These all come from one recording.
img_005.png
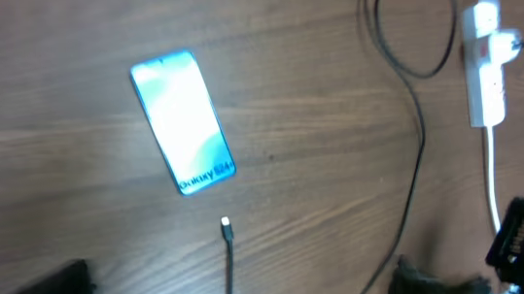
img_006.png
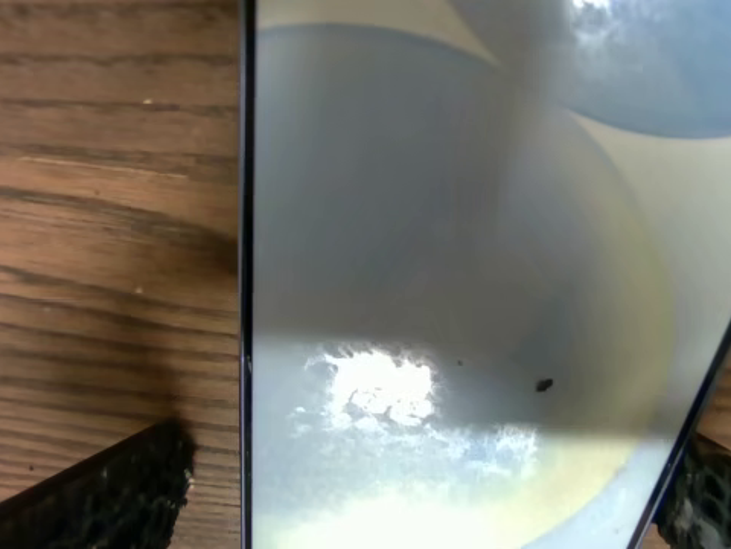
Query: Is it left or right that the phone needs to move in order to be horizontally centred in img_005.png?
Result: Right.
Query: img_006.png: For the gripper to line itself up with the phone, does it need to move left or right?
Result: Right.
